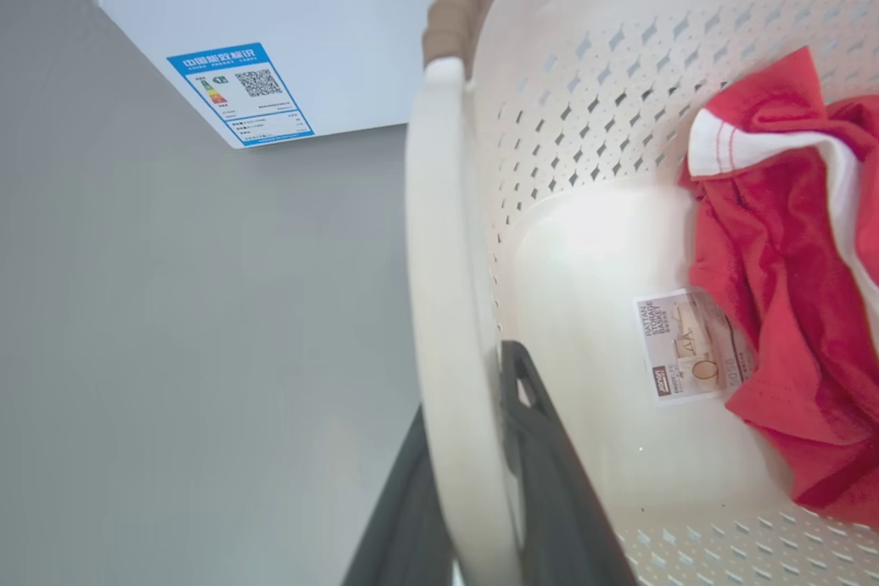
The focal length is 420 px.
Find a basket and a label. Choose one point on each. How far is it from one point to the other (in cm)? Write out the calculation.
Basket: pixel (551, 212), depth ≈ 23.4 cm
Label: pixel (699, 354), depth ≈ 22.4 cm
Difference across the image ≈ 11.1 cm
Depth difference = 23.4 - 22.4 = 1.0 cm
Straight-line distance = sqrt(difference across the image^2 + depth difference^2) = sqrt(11.1^2 + 1.0^2) = 11.1 cm
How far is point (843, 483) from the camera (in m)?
0.187
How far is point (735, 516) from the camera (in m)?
0.201
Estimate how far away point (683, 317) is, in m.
0.228
